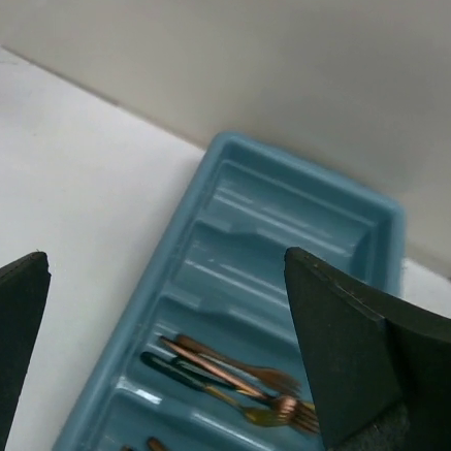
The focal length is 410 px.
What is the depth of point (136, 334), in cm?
44.5
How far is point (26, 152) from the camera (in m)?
0.632
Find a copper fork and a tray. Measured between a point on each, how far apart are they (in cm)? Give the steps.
Copper fork: pixel (274, 378), depth ≈ 48.4 cm
Tray: pixel (257, 200), depth ≈ 62.1 cm
Difference across the image ≈ 21.4 cm
Depth difference = 62.1 − 48.4 = 13.7 cm
Straight-line distance = √(difference across the image² + depth difference²) = √(21.4² + 13.7²) = 25.4 cm
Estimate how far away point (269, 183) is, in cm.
61.5
